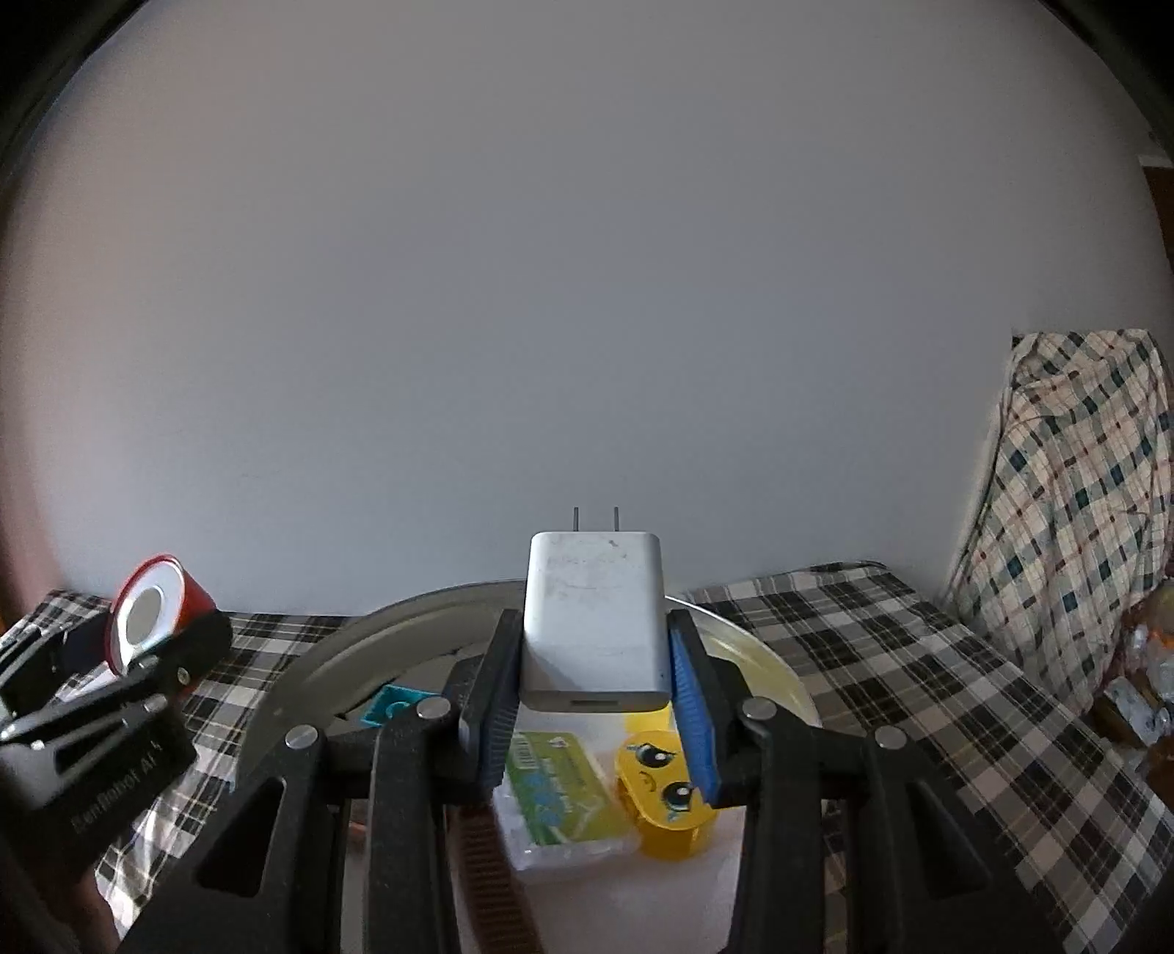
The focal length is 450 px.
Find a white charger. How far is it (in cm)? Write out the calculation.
Location: (596, 637)
Opposite edges: (524, 614), (665, 614)
Size in the image = 665 - 524 = 141 px
Actual size ≈ 3.4 cm
Distance = focal length · actual size / size in the image = 450 · 3.4 / 141 = 10.9 cm
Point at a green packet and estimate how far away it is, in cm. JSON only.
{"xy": [564, 803], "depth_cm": 15.5}
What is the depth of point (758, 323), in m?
0.331
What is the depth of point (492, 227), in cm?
28.2
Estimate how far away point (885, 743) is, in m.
0.060
